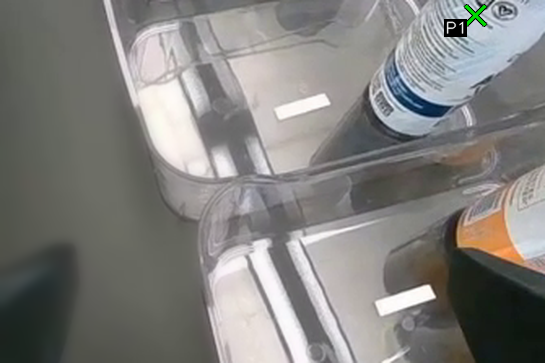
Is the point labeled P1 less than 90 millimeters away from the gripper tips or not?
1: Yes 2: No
2: No
